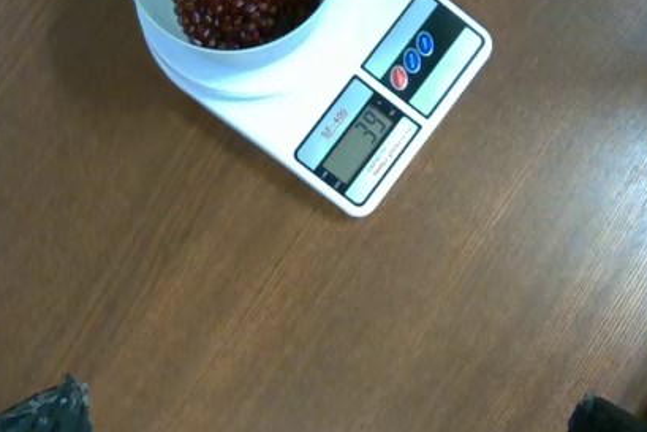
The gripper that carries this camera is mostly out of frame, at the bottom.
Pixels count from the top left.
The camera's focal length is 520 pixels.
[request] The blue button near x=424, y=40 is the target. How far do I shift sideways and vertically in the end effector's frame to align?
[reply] Right by 5.8cm and up by 4.1cm
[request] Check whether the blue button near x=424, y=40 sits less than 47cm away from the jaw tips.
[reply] Yes
